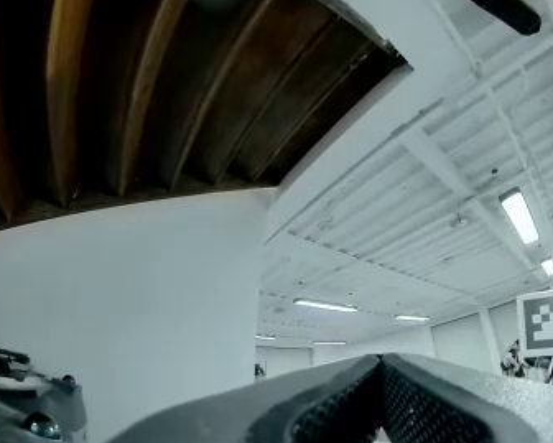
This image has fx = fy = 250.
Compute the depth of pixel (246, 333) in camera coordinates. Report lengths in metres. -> 1.484 metres.
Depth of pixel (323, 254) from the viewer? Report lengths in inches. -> 116.6 inches.
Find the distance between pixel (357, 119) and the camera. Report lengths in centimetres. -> 126.9 centimetres.
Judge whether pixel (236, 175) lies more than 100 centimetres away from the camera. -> Yes.
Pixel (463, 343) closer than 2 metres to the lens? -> No.
